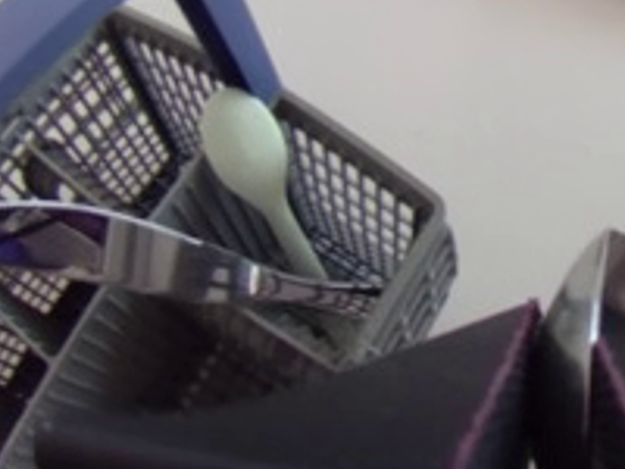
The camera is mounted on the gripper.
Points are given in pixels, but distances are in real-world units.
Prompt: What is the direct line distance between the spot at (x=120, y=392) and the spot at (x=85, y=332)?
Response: 43 mm.

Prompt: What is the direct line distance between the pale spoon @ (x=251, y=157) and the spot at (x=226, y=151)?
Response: 8 mm.

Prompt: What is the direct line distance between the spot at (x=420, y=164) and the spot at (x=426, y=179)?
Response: 9 mm.

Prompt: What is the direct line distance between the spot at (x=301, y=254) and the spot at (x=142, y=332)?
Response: 63 mm.

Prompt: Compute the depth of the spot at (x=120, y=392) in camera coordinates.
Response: 244 mm.

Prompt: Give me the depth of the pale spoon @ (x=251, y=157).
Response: 216 mm.

